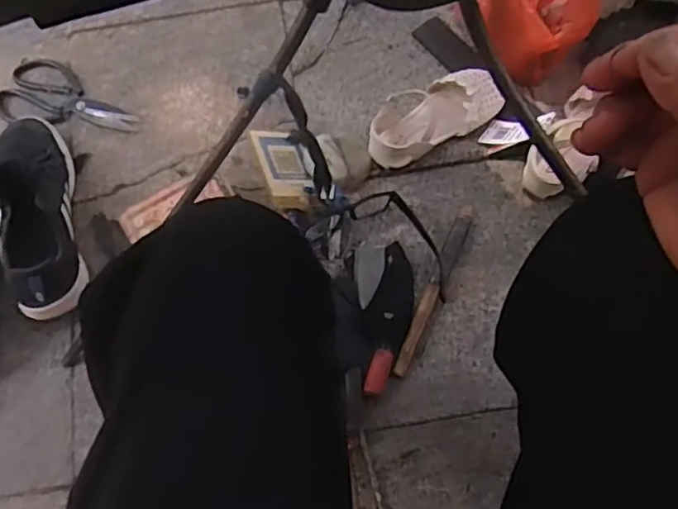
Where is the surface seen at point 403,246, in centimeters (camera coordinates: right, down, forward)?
(7.4, -0.9, 75.3)

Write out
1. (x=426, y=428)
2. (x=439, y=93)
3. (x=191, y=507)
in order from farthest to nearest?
(x=439, y=93)
(x=426, y=428)
(x=191, y=507)

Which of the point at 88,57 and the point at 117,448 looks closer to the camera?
the point at 117,448

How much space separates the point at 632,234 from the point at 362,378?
428 mm

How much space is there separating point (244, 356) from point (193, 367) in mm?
24

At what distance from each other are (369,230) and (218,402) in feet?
1.559

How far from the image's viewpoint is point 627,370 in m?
0.302

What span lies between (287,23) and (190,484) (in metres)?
0.706

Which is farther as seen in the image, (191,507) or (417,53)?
(417,53)

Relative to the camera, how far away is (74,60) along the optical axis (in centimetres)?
86.2

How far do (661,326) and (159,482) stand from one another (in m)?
0.234

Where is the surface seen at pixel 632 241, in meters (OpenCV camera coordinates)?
(0.138, -0.006, 0.306)

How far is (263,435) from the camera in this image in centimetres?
30.3

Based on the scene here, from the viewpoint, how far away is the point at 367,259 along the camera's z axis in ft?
2.376

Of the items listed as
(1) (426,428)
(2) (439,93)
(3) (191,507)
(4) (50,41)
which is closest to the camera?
(3) (191,507)

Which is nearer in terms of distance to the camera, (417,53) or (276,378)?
(276,378)

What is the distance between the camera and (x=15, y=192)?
27.59 inches

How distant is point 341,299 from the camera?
2.302 ft

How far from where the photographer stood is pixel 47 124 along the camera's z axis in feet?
2.621

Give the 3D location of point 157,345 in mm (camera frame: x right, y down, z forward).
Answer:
(-84, 42, 300)

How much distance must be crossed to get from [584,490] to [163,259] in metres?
0.229

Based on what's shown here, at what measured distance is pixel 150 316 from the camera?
0.311 m

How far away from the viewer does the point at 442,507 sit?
0.660 meters
